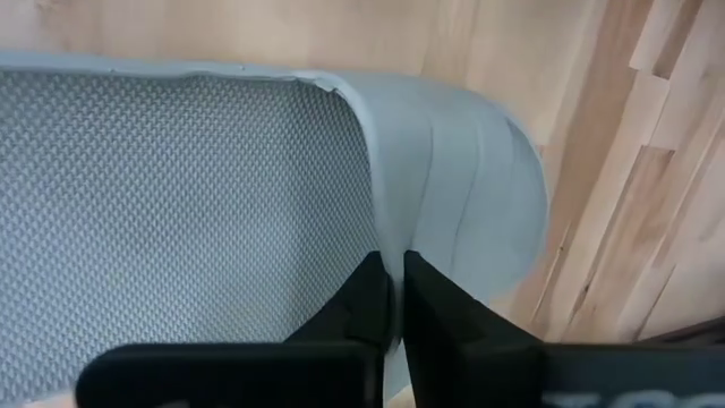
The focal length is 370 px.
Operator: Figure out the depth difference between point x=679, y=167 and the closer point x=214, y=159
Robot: 148 mm
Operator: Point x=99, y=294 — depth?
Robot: 120 mm
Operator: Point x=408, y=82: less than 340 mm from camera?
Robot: Yes
